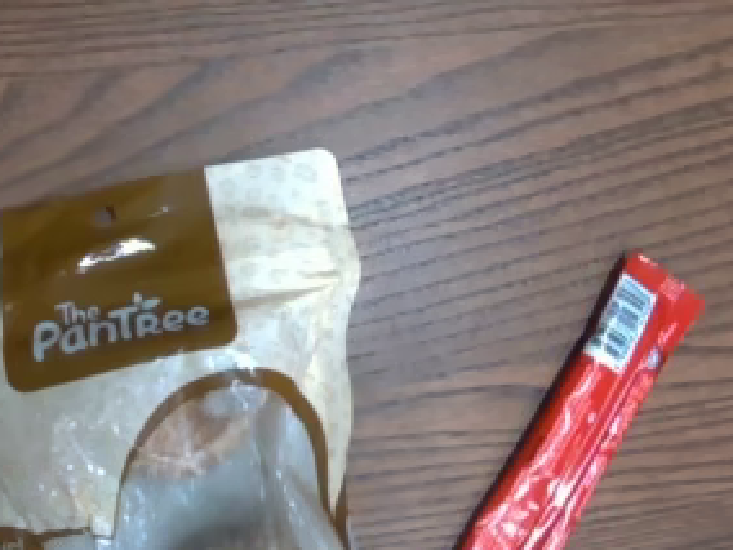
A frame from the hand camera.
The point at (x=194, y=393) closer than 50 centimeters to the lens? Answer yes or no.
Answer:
yes
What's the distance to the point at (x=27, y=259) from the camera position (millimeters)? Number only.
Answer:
265
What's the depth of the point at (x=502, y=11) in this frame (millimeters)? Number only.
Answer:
312
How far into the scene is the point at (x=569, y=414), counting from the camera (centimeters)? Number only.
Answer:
29.5
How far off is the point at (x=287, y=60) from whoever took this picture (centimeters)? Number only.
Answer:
29.5
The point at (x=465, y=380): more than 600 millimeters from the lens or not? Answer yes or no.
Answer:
no
